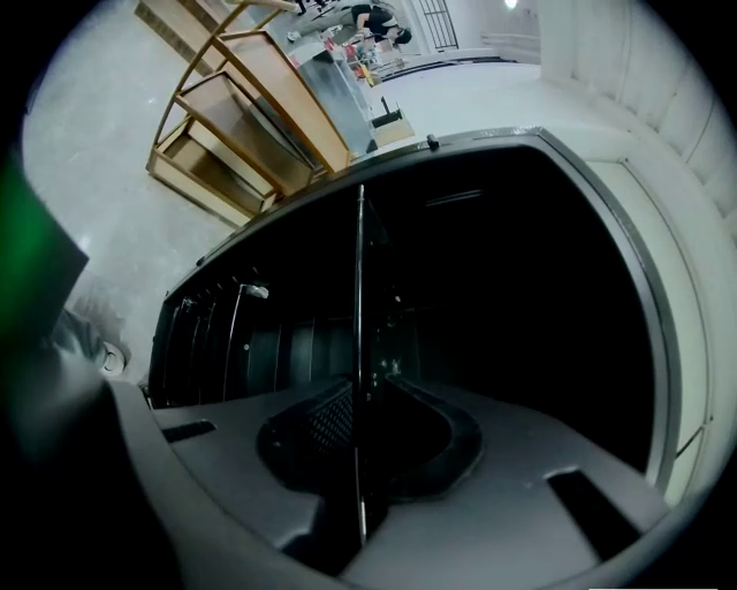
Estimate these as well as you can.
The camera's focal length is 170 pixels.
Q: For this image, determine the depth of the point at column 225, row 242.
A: about 8.6 inches
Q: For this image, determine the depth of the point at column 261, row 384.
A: about 18.9 inches
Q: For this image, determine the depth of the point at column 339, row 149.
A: about 24.7 inches
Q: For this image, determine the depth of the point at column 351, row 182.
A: about 5.2 inches
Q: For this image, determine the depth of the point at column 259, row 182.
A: about 32.5 inches
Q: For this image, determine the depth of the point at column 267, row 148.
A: about 20.8 inches
